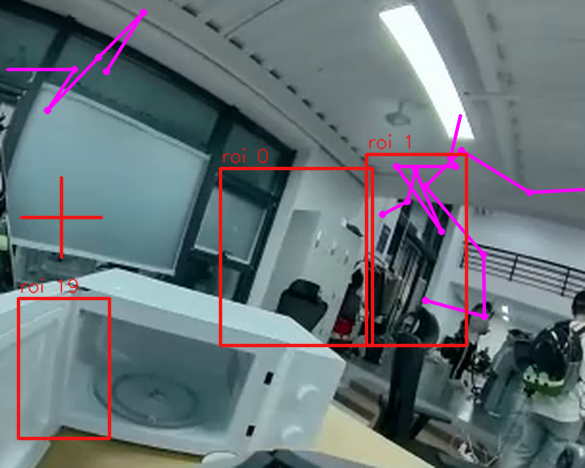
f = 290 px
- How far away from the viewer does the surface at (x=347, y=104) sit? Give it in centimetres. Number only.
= 286
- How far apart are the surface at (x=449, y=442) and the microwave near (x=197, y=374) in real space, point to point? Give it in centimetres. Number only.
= 279
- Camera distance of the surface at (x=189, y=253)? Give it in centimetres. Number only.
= 271
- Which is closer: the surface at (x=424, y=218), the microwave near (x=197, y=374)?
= microwave near (x=197, y=374)
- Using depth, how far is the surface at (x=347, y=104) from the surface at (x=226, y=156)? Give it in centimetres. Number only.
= 128
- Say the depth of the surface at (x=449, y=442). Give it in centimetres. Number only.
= 212
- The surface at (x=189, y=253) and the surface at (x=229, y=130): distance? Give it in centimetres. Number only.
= 131
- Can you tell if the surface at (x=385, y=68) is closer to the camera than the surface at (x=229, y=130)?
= Yes
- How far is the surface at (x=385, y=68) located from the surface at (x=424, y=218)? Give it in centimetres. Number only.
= 368
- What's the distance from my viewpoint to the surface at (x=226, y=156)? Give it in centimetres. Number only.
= 299
